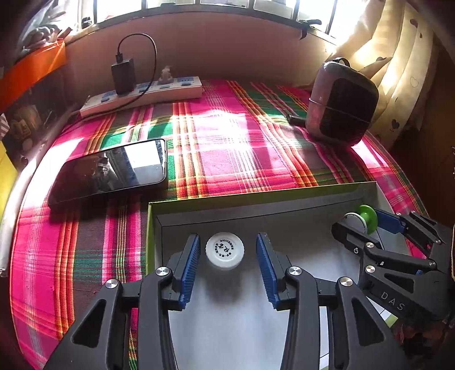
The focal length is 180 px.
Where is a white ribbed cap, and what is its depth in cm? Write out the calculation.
Location: (225, 250)
Edge pixels: (211, 236), (238, 264)
Apparent size = √((238 − 211)² + (264 − 236)²) = 39 px
Actual size ≈ 2.7 cm
Distance = focal length × actual size ÷ apparent size = 180 × 2.7 ÷ 39 = 12.5 cm
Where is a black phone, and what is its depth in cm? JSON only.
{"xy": [111, 171], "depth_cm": 15.7}
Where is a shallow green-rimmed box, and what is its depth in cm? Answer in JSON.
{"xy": [256, 196], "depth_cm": 13.0}
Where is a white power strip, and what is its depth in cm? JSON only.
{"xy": [163, 95], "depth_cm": 27.2}
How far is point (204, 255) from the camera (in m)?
0.129
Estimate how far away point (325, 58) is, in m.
0.376
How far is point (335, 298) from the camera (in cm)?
6.0
